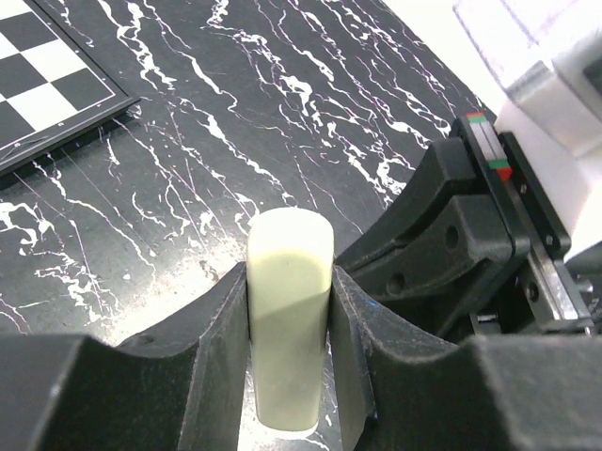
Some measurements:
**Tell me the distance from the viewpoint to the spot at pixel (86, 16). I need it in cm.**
36.7 centimeters

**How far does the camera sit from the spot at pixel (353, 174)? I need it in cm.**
41.4 centimeters

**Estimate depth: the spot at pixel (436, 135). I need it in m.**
0.491 meters

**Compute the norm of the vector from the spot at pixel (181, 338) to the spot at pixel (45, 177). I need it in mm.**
292 millimeters

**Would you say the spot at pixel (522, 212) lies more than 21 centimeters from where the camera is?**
no

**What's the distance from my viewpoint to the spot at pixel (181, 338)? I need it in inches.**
3.0 inches

